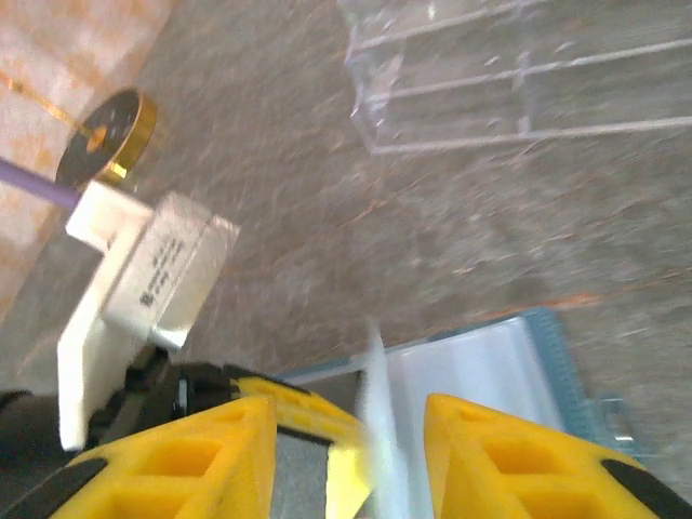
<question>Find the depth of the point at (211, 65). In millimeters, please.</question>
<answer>472 millimeters</answer>
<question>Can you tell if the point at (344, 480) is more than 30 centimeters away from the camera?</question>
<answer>no</answer>
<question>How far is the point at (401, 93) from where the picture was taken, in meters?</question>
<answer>0.29 meters</answer>
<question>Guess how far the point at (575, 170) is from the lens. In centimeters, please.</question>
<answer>21 centimeters</answer>
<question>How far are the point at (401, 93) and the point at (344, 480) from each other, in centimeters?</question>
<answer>24 centimeters</answer>
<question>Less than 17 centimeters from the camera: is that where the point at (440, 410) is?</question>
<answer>yes</answer>
